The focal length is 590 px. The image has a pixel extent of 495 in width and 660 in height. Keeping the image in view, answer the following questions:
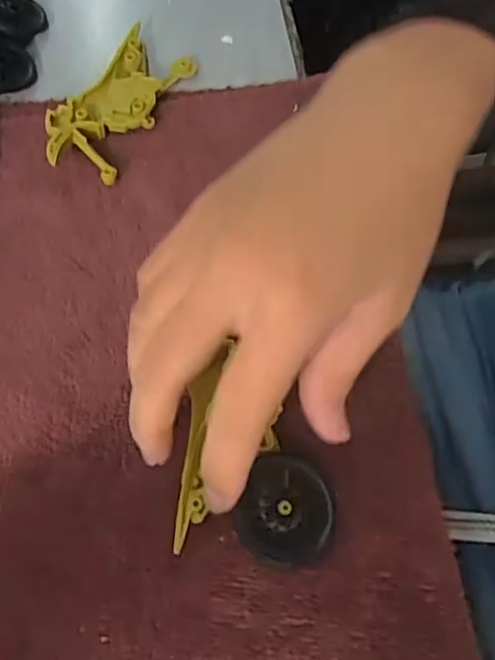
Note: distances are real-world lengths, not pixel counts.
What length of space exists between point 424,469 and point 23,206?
21.7cm

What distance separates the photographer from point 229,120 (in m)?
0.299

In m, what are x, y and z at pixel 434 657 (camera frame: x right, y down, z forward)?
(0.060, 0.108, 0.229)

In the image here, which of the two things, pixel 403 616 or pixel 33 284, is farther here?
pixel 33 284

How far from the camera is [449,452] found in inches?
16.49

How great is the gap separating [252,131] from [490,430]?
0.250 meters

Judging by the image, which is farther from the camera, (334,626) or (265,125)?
(265,125)

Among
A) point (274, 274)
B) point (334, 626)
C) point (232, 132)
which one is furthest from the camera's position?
point (232, 132)

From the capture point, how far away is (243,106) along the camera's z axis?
11.86 inches

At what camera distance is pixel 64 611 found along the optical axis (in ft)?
0.750

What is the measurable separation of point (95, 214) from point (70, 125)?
5.3cm

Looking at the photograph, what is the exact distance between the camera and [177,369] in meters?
0.187

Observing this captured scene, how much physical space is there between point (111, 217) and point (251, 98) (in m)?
0.099

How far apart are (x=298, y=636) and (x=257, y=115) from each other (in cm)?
23.0

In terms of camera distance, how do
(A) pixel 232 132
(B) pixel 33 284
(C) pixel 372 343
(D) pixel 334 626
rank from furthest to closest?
(A) pixel 232 132, (B) pixel 33 284, (D) pixel 334 626, (C) pixel 372 343

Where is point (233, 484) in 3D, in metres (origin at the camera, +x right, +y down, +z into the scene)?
(-0.006, 0.048, 0.200)

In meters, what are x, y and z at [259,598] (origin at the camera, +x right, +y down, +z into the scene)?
(0.002, 0.095, 0.234)

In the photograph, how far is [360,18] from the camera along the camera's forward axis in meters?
0.595

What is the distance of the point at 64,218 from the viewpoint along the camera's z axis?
281 mm

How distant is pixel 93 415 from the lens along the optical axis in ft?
0.822

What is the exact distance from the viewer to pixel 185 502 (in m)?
0.233

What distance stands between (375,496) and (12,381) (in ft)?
0.511

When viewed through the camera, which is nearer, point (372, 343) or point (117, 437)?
point (372, 343)
